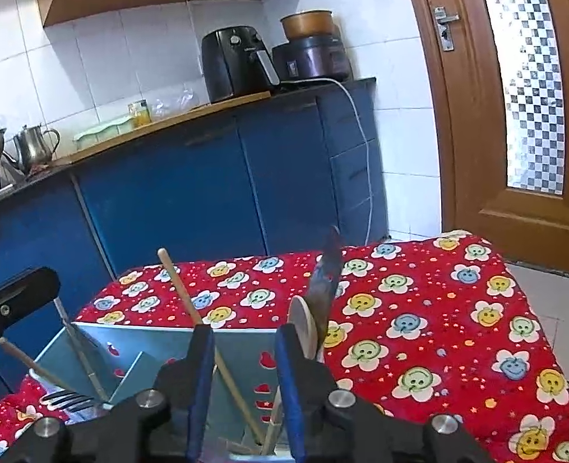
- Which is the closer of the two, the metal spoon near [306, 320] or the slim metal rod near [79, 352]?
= metal spoon
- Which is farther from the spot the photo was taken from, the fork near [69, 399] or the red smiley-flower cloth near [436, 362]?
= red smiley-flower cloth
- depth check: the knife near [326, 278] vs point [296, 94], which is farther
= point [296, 94]
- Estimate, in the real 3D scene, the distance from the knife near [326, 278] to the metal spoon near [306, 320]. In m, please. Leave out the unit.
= 0.022
